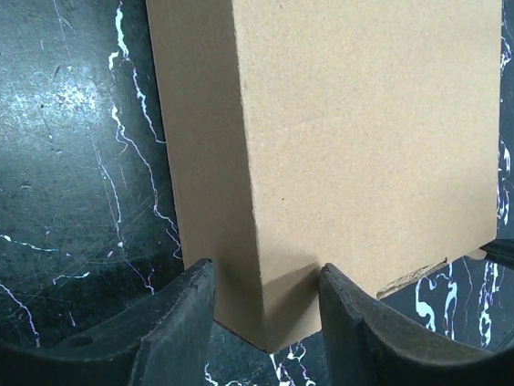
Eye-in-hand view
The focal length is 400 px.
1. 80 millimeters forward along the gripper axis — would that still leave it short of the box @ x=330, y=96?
Nope.
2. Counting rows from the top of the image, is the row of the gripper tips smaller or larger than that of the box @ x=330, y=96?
Larger.
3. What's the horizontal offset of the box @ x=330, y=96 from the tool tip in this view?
Right 2.4 centimeters.
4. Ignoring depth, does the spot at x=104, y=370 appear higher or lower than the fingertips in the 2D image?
Lower.
